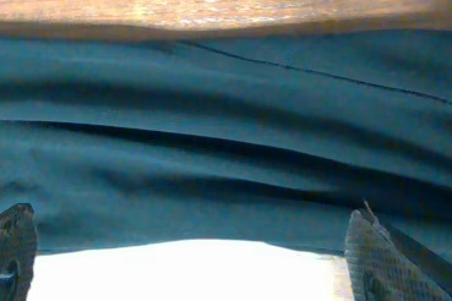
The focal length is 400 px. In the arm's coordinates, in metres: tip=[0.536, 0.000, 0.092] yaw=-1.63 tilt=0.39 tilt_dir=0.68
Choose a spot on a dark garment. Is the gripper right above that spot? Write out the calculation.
Dark garment: pixel (208, 138)
Where the gripper would land: (249, 136)
Error right in the image ~ -0.020 m
Error up in the image ~ -0.002 m
Image right, in the arm's axes = (cos(yaw), sin(yaw)) = (cos(-1.63), sin(-1.63)) = (-0.059, -0.998)
Image up, in the arm's axes = (-sin(yaw), cos(yaw)) = (0.998, -0.059)
Move = error right * image right + error up * image up = -0.020 * (-0.059, -0.998) + (-0.002) * (0.998, -0.059) = (-0.001, 0.020) m
New position = tip + move = (0.536, 0.000) + (-0.001, 0.020) = (0.535, 0.020) m
Length of the move = sqrt((-0.001)**2 + 0.020**2) = 0.02002 m
Lined up (within 0.02 m)? 0.02002 >= 0.02, so no
